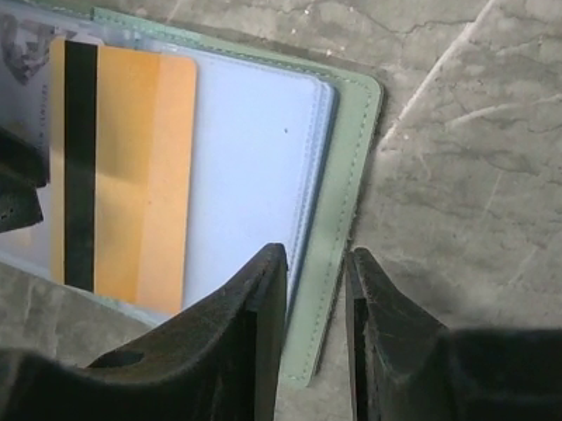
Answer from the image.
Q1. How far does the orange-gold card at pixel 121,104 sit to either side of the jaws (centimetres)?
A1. Taken left-right from the claw, the orange-gold card at pixel 121,104 is located 6.5 centimetres left.

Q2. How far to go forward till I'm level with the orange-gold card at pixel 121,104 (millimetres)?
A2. Depth-wise, along the approach, the orange-gold card at pixel 121,104 lies in front of the fingers by 50 millimetres.

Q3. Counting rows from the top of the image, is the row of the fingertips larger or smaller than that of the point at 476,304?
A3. The row number is smaller for the fingertips.

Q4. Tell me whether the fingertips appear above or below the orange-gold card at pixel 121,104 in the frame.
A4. The fingertips appear below the orange-gold card at pixel 121,104 in the frame.

